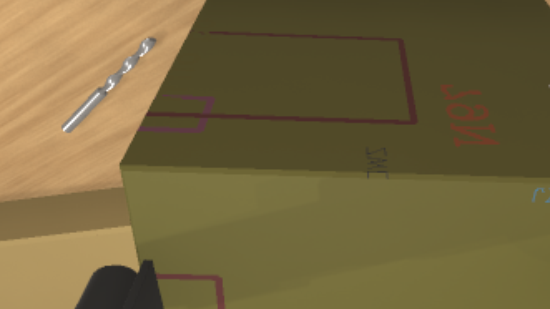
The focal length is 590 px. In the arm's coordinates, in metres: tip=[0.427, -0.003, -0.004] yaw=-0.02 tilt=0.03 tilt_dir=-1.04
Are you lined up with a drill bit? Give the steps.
Drill bit: at (107, 87)
Spot straight below the gripper: (362, 280)
Error right in the image ≈ -0.090 m
Error up in the image ≈ -0.006 m, ignoring height (the point only appears above the landing spot because of the viewpoint)
Image right, in the arm's axes = (cos(yaw), sin(yaw)) = (cos(-0.02), sin(-0.02)) = (1.000, -0.020)
Image up, in the arm's axes = (-sin(yaw), cos(yaw)) = (0.020, 1.000)
Move = error right × image right + error up × image up = -0.090 × (1.000, -0.020) + (-0.006) × (0.020, 1.000) = (-0.090, -0.004) m
New position = tip + move = (0.427, -0.003) + (-0.090, -0.004) = (0.337, -0.007) m
Distance to move = √((-0.090)² + (-0.004)²) = 0.090 m
Lined up (within 0.02 m)? 0.090 ≥ 0.02, so no
